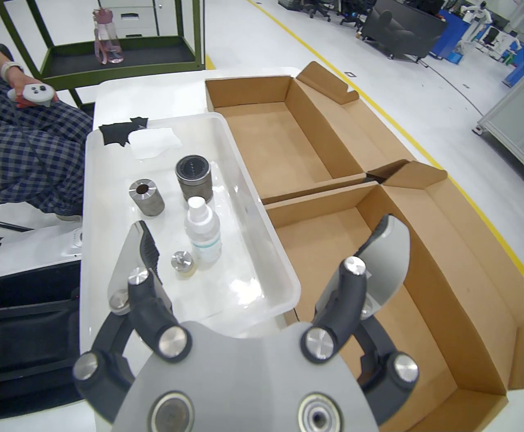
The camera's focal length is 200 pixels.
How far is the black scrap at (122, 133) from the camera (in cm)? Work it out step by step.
Real size ≈ 6.2 cm
Edge pixels: (103, 138), (146, 128)
Apparent size = sqrt((146 - 103)^2 + (138 - 128)^2) = 44 px
Distance = focal length * real size / apparent size = 200 * 6.2 / 44 = 28.2 cm
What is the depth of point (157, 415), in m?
0.04
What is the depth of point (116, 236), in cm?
29.7
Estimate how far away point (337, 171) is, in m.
0.38
